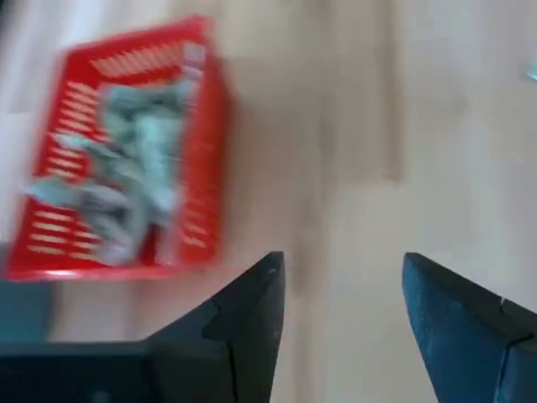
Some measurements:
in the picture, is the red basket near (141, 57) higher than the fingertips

yes

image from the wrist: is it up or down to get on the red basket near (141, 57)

up

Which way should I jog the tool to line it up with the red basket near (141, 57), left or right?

left

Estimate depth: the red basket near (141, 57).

235 millimetres

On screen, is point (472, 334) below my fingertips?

yes

